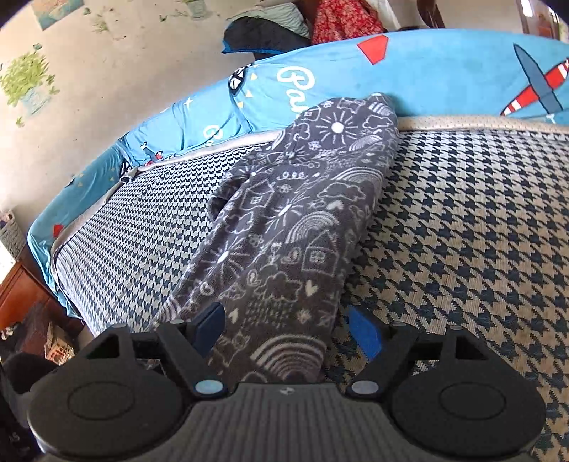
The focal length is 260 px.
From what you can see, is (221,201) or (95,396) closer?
(95,396)

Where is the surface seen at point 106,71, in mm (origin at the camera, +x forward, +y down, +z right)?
(1015, -1022, -1044)

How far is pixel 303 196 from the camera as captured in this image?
0.257 m

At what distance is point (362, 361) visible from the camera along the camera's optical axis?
177 millimetres

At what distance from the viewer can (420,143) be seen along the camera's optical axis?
337 millimetres

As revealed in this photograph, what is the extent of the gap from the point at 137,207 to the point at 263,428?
0.741 m

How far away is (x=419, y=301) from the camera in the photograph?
0.624 ft

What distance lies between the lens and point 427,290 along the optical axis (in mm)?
194

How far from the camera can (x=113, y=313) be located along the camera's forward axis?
348 mm

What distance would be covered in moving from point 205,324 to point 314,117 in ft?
1.114

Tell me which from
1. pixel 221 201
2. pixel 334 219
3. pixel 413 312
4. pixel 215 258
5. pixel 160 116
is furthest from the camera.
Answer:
pixel 160 116

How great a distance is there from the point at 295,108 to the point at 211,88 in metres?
0.263

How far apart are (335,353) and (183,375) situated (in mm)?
154

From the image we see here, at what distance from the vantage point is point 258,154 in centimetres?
39.7

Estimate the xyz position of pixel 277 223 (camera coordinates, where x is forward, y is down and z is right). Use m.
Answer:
(0.256, -0.022, -0.008)

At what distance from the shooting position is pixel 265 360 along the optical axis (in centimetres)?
16.7

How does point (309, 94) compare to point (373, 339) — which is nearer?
point (373, 339)

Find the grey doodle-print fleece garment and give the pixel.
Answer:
(295, 227)
